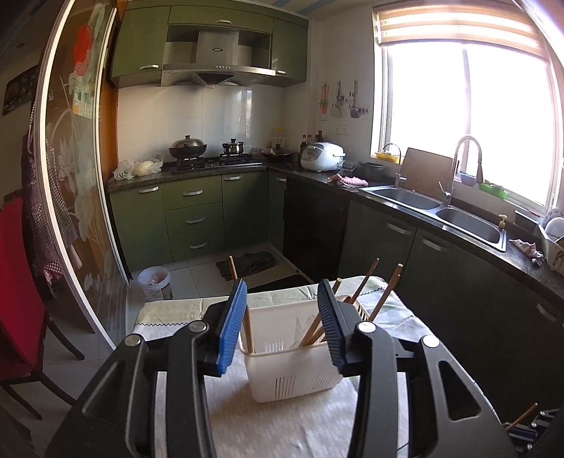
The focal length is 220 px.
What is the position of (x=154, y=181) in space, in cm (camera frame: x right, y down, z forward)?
(-89.4, -33.9, 134.1)

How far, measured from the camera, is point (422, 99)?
3.690 feet

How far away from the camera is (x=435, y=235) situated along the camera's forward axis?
28.15 inches

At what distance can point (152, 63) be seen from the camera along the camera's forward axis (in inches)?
42.30

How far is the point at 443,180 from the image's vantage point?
1.014m

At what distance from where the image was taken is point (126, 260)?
1.417 m

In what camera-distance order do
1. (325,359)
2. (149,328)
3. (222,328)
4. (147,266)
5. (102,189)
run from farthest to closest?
(147,266)
(102,189)
(149,328)
(325,359)
(222,328)

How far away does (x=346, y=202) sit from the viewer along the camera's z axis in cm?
111.6

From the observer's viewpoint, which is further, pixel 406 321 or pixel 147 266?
pixel 147 266

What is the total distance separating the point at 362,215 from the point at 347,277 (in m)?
0.391

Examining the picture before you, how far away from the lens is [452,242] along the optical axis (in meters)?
0.647

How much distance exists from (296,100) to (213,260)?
1.787 meters

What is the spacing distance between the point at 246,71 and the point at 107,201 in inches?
57.26

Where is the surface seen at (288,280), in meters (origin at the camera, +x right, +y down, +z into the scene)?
(0.053, 0.390, 1.644)

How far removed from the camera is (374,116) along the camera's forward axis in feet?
4.640

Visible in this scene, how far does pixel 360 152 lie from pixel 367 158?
8.5cm

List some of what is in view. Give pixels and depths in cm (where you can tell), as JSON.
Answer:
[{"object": "red chair", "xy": [15, 284]}, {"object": "white slotted basket", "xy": [294, 373], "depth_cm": 21.1}, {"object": "glass sliding door", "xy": [69, 194]}, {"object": "light chopstick", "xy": [247, 330]}, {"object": "double sink", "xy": [444, 209], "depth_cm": 91.6}]

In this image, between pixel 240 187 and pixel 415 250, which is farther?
pixel 240 187
